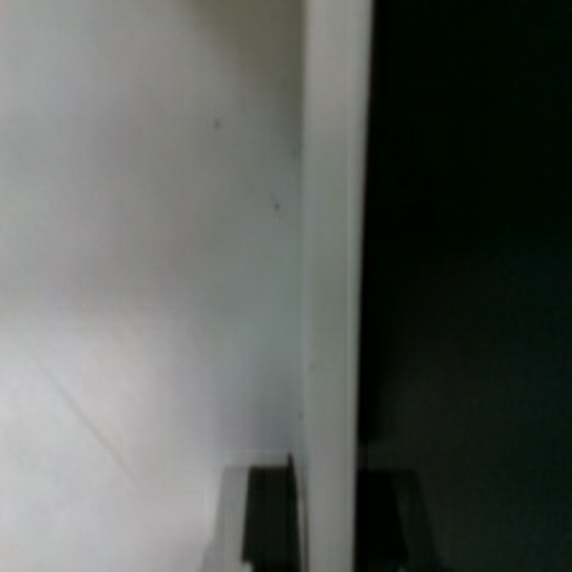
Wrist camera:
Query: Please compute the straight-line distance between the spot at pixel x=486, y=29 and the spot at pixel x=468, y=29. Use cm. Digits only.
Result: 0.5
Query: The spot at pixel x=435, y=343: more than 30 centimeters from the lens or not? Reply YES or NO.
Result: NO
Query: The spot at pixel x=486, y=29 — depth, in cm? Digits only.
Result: 11.3
